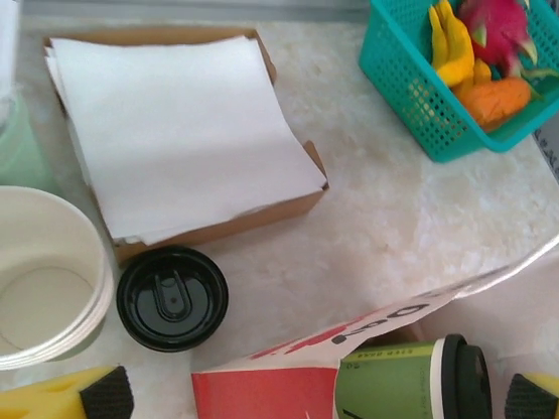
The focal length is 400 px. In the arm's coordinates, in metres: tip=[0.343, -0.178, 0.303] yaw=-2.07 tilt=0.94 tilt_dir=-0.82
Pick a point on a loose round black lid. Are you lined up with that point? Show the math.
Loose round black lid: at (171, 298)
Spot straight below the gripper: (182, 408)
Offset right in the picture ~ -0.024 m
Offset up in the picture ~ 0.087 m
Picture right, in the arm's axes = (cos(yaw), sin(yaw)) = (cos(-2.07), sin(-2.07)) = (-0.479, -0.878)
Picture up, in the arm's axes = (-sin(yaw), cos(yaw)) = (0.878, -0.479)
Move = offset right * picture right + offset up * picture up = -0.024 * (-0.479, -0.878) + 0.087 * (0.878, -0.479) = (0.088, -0.021) m
New position = tip + move = (0.343, -0.178) + (0.088, -0.021) = (0.431, -0.199) m
Length of the move = sqrt(0.088**2 + (-0.021)**2) = 0.090 m
Lined up (within 0.02 m)? 0.090 >= 0.02, so no
